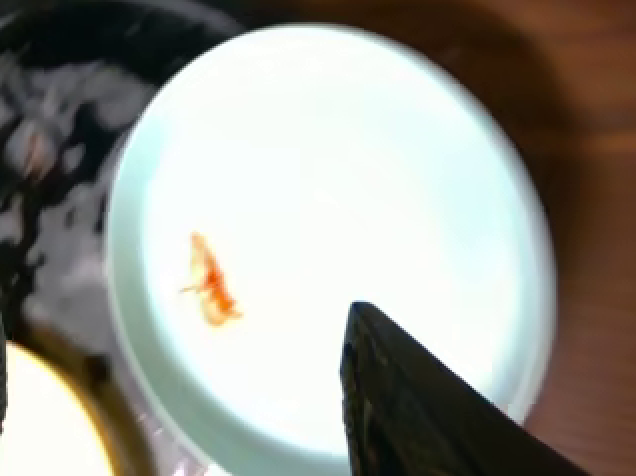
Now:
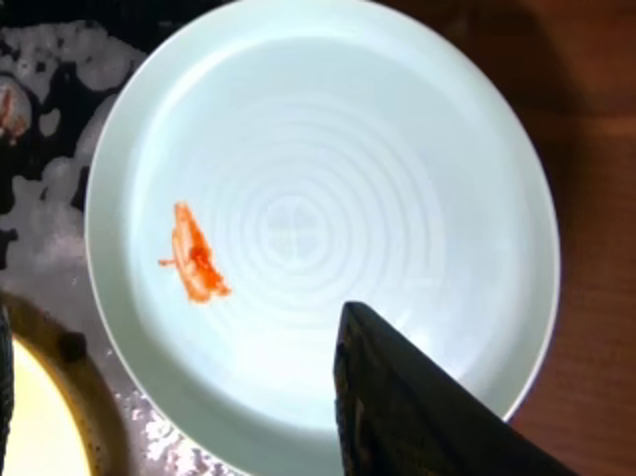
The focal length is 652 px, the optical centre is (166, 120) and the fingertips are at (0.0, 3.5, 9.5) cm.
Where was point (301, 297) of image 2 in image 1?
[310, 319]
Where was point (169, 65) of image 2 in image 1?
[178, 99]
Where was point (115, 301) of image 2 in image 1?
[134, 323]
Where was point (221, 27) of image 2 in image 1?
[224, 62]
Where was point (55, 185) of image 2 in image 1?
[79, 214]
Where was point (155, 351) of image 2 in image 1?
[174, 373]
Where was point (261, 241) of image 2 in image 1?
[271, 266]
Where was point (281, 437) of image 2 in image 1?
[293, 457]
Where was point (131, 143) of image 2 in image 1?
[146, 174]
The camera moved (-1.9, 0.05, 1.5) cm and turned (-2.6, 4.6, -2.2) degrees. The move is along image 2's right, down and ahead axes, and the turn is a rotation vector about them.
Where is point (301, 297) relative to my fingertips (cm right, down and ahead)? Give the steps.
Same point in image 1: (310, 319)
Lens distortion: small
With the camera's turn undone = (310, 319) rotated by (2.6, -4.6, 2.2) degrees = (248, 289)
Parallax in x = 248 - 301 = -53 px
Pixels from centre = 248 - 166 = 82 px
Depth = (focal length * move right - pixels from centre * move ahead) / parallax = (652 * (-1.9) - 82 * 1.5) / (-53) = (-1238.8 - 123) / (-53) = -1361.8 / (-53) = 25.7 cm
Right of the camera = (x - centre x) * depth / focal length = (301 - 166) * 25.7 / 652 = 5.3 cm
Down from the camera = (y - centre y) * depth / focal length = (297 - 120) * 25.7 / 652 = 7.0 cm
From the fingertips = (right, down, depth) - fingertips = (5.3, 7.0, 25.7) - (0.0, 3.5, 9.5) = (5.3, 3.5, 16.2) cm
Would the fingertips close on that exact spot? no
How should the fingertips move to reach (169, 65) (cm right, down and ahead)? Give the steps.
Same point in image 1: (178, 99)
Lens distortion: small
With the camera's turn undone = (178, 99) rotated by (2.6, -4.6, 2.2) degrees = (127, 69)
Parallax in x = 127 - 169 = -42 px
Pixels from centre = 127 - 166 = -39 px
Depth = (focal length * move right - pixels from centre * move ahead) / parallax = (652 * (-1.9) - (-39) * 1.5) / (-42) = (-1238.8 - (-58.5)) / (-42) = -1180.3 / (-42) = 28.1 cm
Right of the camera = (x - centre x) * depth / focal length = (169 - 166) * 28.1 / 652 = 0.1 cm
Down from the camera = (y - centre y) * depth / focal length = (65 - 120) * 28.1 / 652 = -2.4 cm
From the fingertips = (right, down, depth) - fingertips = (0.1, -2.4, 28.1) - (0.0, 3.5, 9.5) = (0.1, -5.9, 18.6) cm
Would the fingertips close on that exact spot? no
